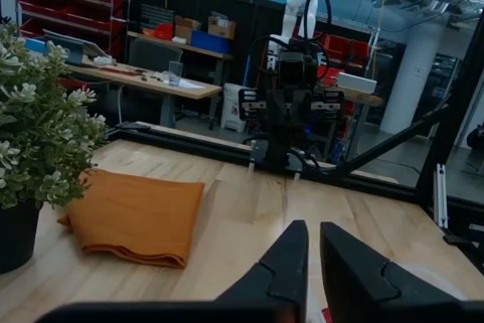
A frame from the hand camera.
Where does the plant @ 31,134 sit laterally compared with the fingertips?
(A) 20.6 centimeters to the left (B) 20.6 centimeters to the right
(A)

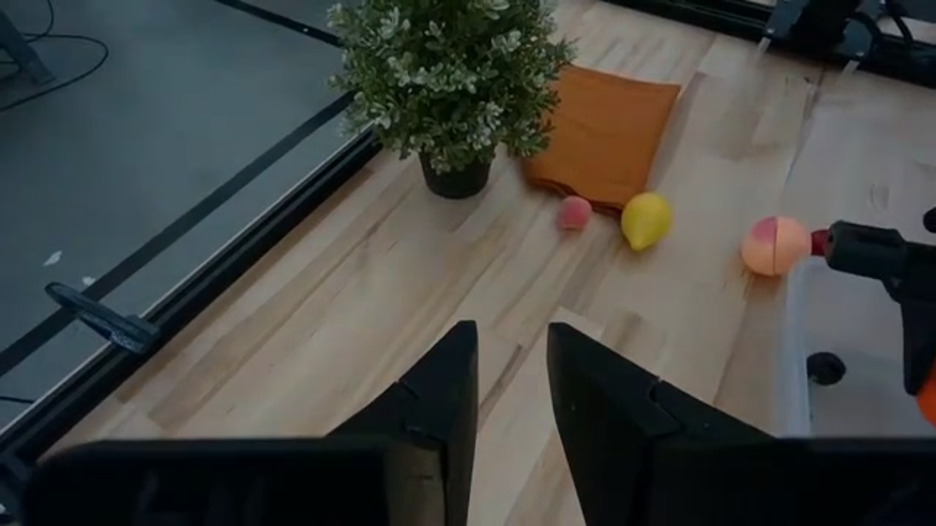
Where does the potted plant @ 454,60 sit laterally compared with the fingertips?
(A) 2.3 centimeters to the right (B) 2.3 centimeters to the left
(B)

